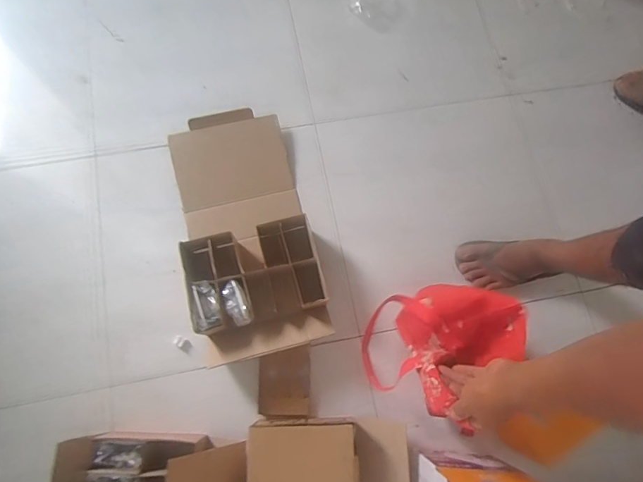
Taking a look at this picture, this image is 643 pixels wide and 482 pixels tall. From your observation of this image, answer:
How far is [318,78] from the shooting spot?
0.978 metres

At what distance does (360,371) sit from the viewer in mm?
852

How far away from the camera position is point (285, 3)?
3.470 feet

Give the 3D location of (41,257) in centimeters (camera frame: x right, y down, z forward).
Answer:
(-56.8, 3.4, 83.7)

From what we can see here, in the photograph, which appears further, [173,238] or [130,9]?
[130,9]

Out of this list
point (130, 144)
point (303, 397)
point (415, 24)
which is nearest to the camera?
point (303, 397)

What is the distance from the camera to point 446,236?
3.038ft

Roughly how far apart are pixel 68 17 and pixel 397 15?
32.25 inches

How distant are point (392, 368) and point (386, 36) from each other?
0.800m

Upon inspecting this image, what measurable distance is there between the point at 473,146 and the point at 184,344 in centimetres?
78.6

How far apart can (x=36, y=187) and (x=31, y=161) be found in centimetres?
6.8

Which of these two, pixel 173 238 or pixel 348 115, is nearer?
pixel 173 238

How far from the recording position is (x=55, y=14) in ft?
3.315

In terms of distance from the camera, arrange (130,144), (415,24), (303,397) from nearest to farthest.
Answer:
(303,397) → (130,144) → (415,24)

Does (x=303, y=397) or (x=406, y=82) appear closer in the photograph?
(x=303, y=397)

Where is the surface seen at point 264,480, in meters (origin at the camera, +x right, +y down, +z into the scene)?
(-0.097, 0.405, 0.694)

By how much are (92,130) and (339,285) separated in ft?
2.137

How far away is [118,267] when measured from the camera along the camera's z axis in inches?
33.02

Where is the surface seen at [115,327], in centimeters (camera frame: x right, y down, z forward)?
(-40.7, 17.1, 81.7)

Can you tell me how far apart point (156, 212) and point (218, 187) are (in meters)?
0.141

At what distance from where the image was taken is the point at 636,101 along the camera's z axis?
0.966m

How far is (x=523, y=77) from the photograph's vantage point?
1016 mm

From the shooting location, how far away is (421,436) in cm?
79.5
